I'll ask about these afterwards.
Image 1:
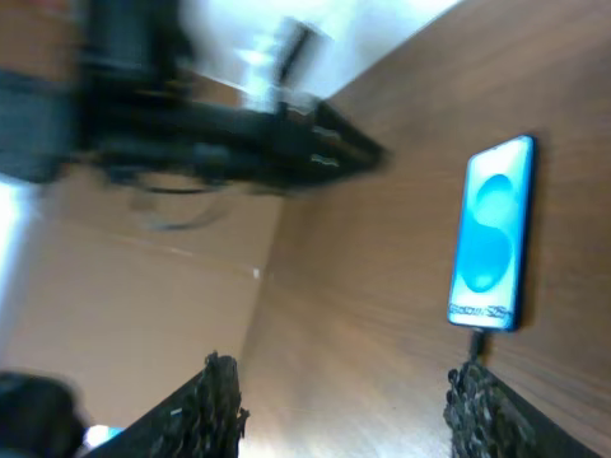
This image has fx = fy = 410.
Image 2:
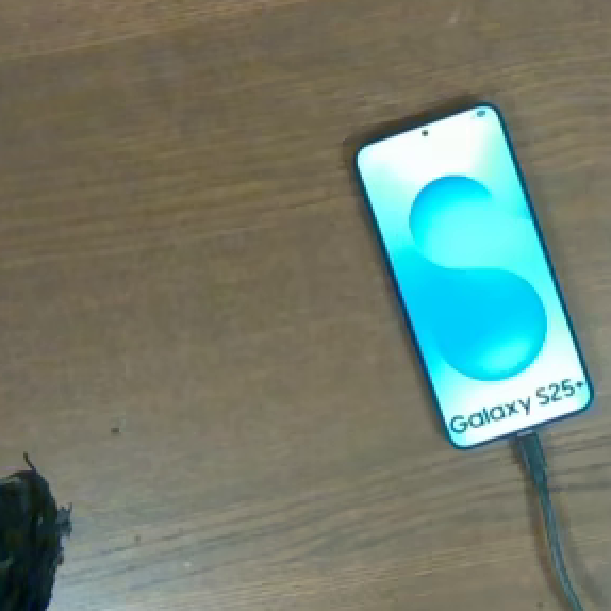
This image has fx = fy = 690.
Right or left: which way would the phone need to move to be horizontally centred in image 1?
left
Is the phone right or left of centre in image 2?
right
